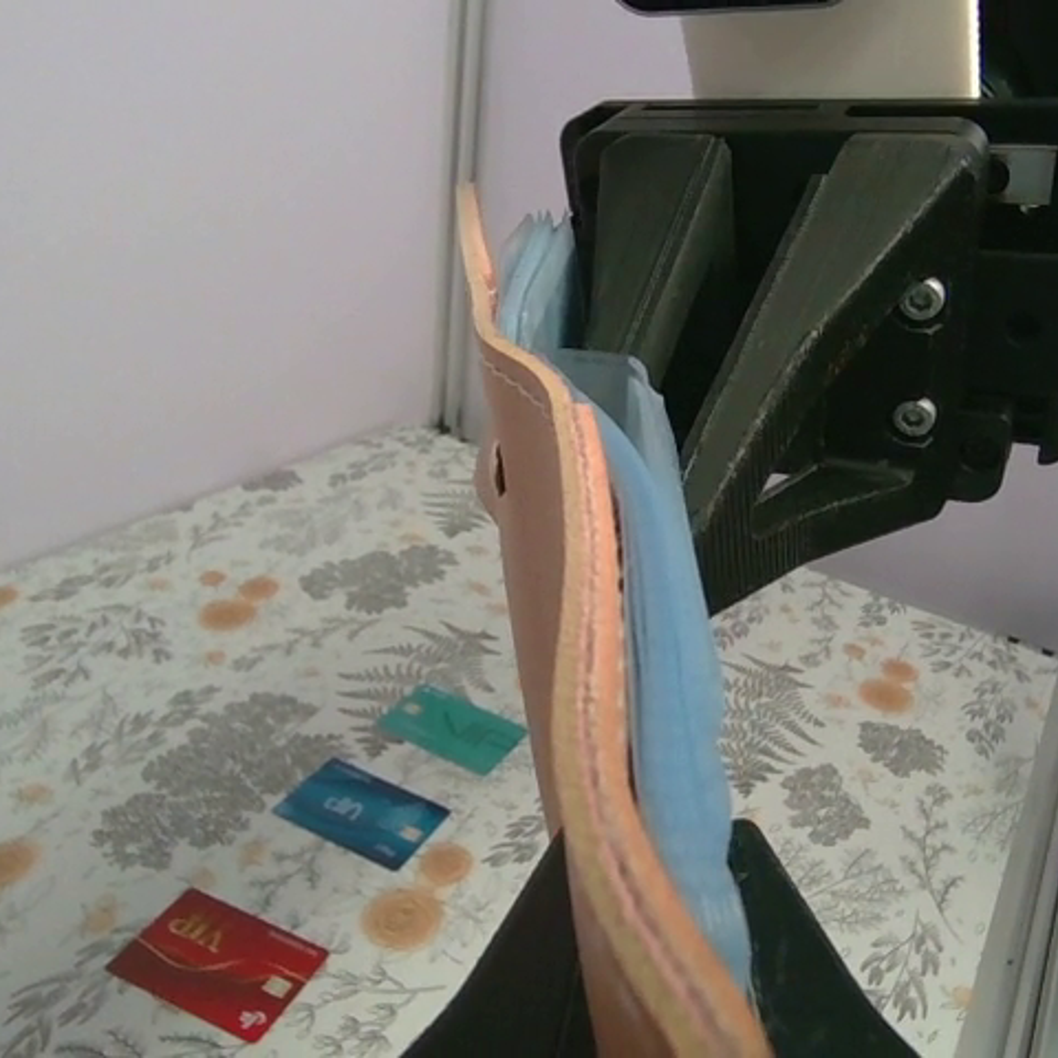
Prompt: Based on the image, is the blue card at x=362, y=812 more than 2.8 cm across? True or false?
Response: true

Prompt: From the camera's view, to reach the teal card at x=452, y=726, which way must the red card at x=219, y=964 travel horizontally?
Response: right

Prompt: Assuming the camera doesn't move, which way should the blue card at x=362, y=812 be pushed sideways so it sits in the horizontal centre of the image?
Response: right

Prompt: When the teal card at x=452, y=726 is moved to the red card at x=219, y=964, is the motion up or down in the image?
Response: down

